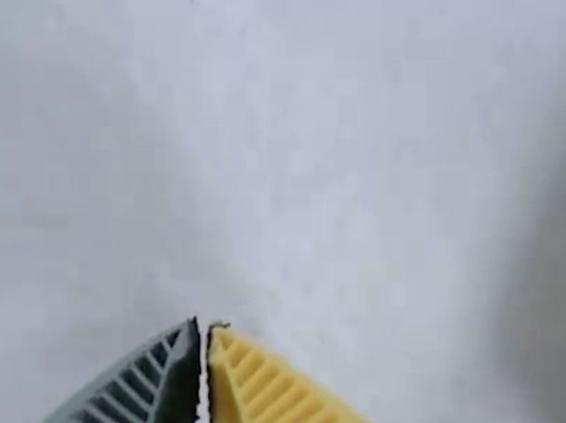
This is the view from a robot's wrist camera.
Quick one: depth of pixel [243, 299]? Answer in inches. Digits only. 5.1
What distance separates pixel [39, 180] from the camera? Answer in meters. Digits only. 0.125
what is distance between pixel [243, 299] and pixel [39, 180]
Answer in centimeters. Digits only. 4.8
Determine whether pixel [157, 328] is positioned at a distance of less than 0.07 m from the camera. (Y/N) N
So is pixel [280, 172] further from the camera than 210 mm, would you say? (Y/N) N
